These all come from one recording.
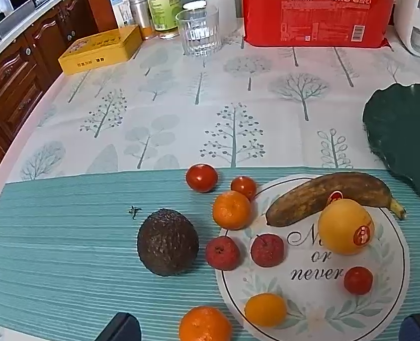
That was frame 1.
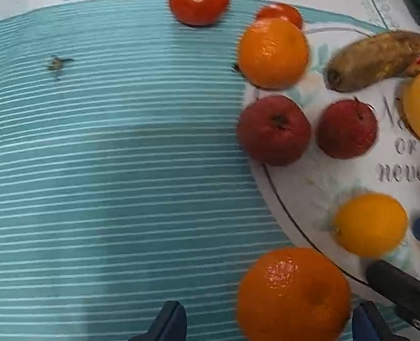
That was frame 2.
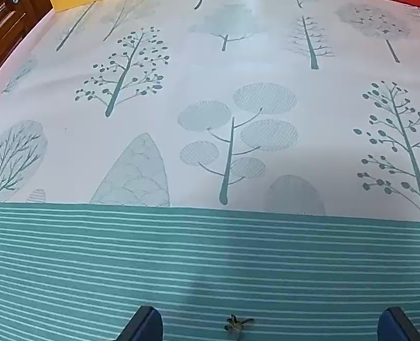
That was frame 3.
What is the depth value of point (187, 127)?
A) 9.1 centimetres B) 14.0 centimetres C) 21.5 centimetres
C) 21.5 centimetres
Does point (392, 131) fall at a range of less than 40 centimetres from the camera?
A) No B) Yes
B) Yes
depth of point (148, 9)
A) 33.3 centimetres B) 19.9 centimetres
A) 33.3 centimetres
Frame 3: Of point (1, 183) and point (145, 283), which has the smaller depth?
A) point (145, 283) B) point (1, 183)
A) point (145, 283)
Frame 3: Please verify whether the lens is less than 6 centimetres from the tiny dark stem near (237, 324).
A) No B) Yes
A) No
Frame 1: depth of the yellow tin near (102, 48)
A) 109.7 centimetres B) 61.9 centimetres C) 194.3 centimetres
B) 61.9 centimetres
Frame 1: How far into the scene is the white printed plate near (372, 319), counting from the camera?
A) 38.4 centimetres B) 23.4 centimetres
B) 23.4 centimetres
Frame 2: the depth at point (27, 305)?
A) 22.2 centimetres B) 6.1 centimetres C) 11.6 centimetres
C) 11.6 centimetres
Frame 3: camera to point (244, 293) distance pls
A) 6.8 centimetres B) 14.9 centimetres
B) 14.9 centimetres
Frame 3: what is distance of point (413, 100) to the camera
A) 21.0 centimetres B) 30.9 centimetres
A) 21.0 centimetres
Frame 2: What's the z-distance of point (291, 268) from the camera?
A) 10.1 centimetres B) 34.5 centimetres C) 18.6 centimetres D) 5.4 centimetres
A) 10.1 centimetres
